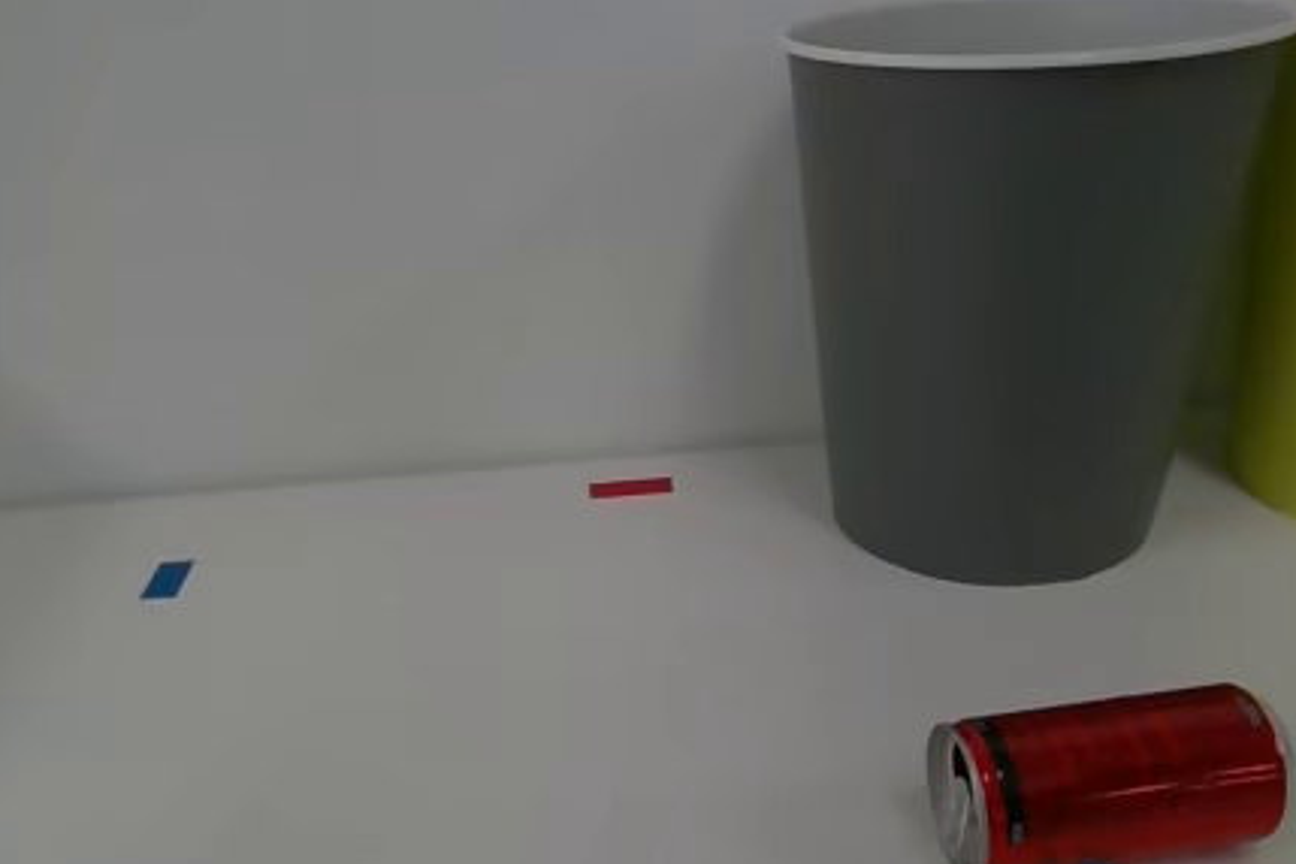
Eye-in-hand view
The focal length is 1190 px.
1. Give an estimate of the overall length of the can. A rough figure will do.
It's about 11 cm long.
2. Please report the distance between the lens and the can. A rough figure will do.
Somewhere near 36 cm.
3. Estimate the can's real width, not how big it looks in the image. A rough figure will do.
It's about 5 cm across.
